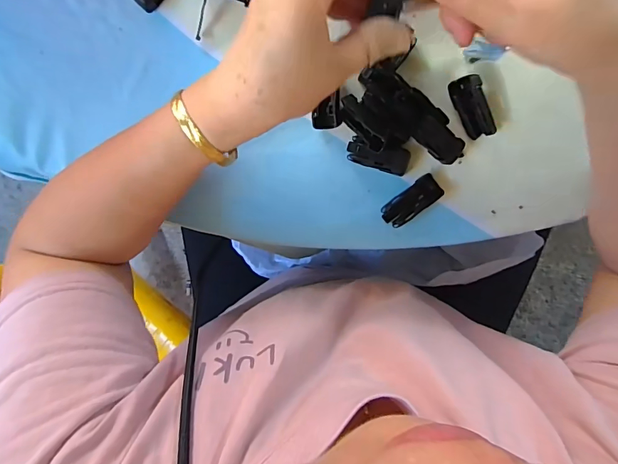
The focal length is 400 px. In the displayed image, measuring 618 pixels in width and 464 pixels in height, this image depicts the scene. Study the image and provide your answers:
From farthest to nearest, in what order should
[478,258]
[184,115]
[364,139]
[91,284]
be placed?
[478,258], [364,139], [91,284], [184,115]

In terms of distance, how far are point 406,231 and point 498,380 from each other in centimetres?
12.2

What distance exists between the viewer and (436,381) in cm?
24.9

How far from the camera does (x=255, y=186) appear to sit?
324mm

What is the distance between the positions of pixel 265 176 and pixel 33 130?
193mm

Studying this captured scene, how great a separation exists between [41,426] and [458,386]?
8.97 inches

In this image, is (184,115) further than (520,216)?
No

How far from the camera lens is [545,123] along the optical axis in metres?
0.301

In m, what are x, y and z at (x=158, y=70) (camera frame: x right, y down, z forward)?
(-0.118, -0.126, 0.317)

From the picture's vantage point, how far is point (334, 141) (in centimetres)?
31.6

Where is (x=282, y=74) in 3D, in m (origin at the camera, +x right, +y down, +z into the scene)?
(-0.014, -0.083, 0.212)

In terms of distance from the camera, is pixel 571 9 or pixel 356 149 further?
pixel 356 149

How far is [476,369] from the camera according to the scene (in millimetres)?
264

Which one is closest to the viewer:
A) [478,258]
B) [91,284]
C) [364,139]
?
[91,284]

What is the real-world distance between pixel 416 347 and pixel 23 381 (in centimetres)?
23.4

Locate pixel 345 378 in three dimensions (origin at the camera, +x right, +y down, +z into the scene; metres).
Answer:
(0.023, 0.093, 0.256)

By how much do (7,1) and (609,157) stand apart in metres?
0.448

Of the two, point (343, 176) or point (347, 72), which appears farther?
point (343, 176)

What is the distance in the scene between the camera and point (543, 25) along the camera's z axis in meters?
0.192

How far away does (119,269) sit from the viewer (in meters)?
0.325

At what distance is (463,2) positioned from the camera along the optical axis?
0.194 meters

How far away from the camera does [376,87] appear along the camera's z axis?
0.291 metres

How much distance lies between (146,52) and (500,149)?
28.5 cm
